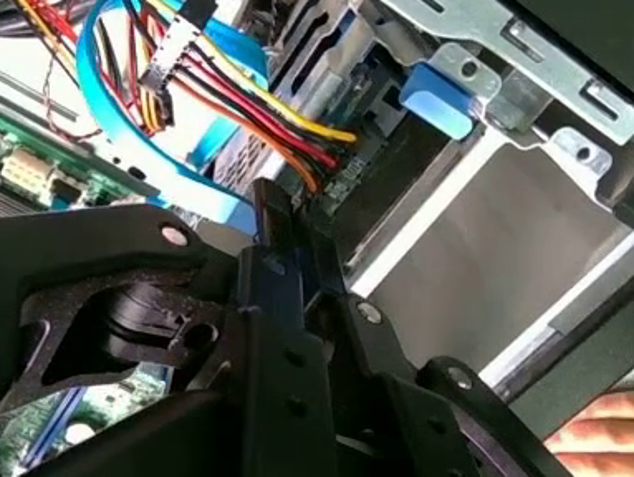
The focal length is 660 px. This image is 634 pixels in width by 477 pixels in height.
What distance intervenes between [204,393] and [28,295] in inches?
1.06

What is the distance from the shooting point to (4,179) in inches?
11.46

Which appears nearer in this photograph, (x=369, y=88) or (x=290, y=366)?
(x=290, y=366)

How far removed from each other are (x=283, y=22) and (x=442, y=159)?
118 millimetres

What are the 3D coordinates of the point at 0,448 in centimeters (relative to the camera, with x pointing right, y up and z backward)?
(-19.9, -13.2, -38.7)

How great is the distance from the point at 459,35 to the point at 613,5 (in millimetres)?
28

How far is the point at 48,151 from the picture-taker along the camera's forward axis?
295mm

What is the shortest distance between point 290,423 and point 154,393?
12.36 inches

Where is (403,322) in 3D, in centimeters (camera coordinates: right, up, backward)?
(3.5, -3.5, -27.6)

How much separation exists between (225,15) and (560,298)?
0.583 feet

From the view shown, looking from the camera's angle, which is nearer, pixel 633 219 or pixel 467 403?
pixel 467 403

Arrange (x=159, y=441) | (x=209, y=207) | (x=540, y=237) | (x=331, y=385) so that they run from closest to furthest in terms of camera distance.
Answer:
(x=159, y=441)
(x=331, y=385)
(x=209, y=207)
(x=540, y=237)

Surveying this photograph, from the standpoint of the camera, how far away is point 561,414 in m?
0.183

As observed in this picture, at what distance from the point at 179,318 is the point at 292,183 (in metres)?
0.071

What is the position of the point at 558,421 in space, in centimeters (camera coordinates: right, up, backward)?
(6.5, -5.0, -18.4)

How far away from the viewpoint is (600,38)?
0.135 m

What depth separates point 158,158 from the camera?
0.147m

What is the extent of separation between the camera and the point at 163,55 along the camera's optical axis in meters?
0.139

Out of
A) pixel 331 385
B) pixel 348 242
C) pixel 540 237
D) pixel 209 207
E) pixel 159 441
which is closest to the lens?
pixel 159 441

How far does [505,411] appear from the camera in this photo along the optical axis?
0.122m

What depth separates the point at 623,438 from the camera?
0.412 metres

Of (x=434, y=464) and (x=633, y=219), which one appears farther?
(x=633, y=219)

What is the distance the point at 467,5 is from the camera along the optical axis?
0.132 m
